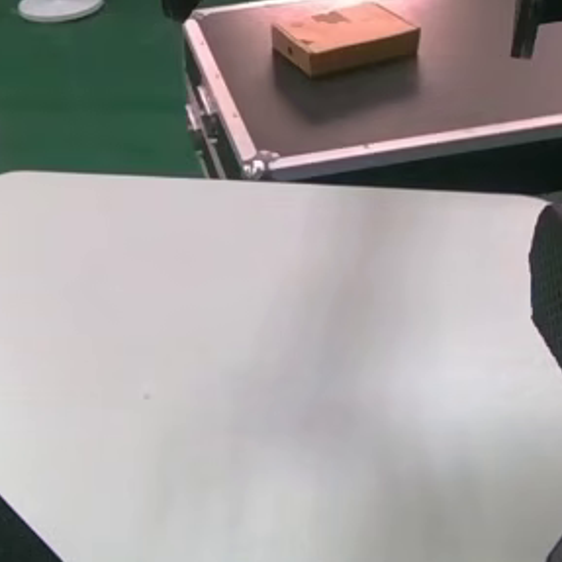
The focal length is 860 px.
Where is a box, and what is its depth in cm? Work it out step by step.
Pixel: (349, 38)
Endpoints: (274, 52), (415, 27)
Size in the image = √((415 - 274)² + (52 - 27)²) = 143 px
Physical size ≈ 29.5 cm
Distance = focal length × physical size / size in the image = 860 × 29.5 / 143 = 177.4 cm
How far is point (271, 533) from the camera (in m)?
0.551
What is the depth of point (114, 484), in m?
0.582
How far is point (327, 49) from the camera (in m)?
1.660
